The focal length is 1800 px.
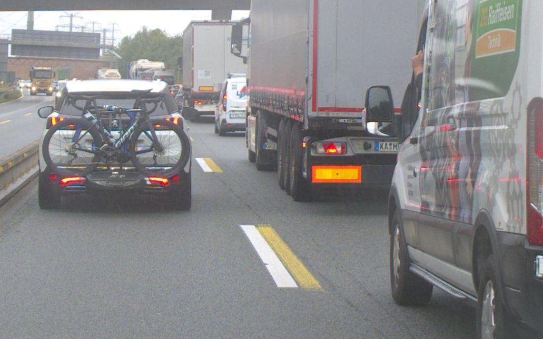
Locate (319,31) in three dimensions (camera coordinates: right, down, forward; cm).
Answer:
(55, -158, 2076)

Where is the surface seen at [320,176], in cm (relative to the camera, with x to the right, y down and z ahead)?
(56, 8, 2076)

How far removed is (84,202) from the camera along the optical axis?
19.8 metres

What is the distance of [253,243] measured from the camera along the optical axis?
17492 millimetres

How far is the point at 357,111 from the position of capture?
813 inches

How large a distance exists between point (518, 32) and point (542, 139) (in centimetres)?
87

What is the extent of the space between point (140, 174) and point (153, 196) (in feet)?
3.33

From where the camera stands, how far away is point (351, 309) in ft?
40.9

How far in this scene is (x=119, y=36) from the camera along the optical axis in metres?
20.0

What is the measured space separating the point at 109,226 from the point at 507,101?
11247 millimetres

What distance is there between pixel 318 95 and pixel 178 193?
210 centimetres

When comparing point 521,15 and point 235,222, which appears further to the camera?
point 235,222

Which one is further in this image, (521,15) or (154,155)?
(154,155)

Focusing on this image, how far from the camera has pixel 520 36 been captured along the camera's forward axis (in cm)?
844

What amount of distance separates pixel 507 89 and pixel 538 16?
2.53 feet

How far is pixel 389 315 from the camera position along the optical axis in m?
12.3

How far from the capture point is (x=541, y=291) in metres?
7.73

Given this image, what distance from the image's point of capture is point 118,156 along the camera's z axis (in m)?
19.9

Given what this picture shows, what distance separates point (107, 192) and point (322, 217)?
251 cm

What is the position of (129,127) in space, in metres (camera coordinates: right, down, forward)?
(-1.61, -0.47, 20.46)
